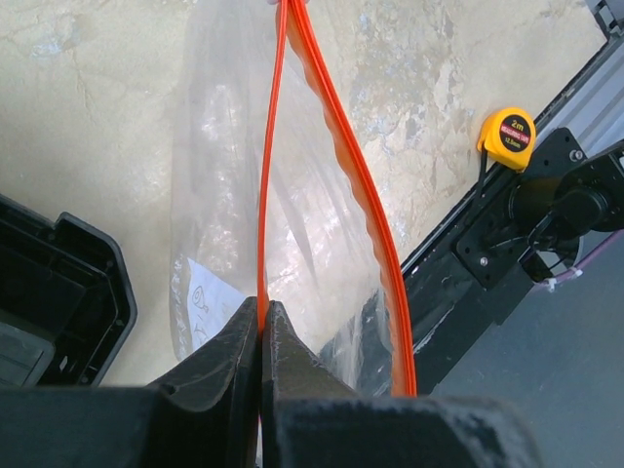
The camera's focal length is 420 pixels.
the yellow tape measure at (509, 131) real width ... 59 millimeters
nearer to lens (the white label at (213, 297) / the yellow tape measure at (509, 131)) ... the white label
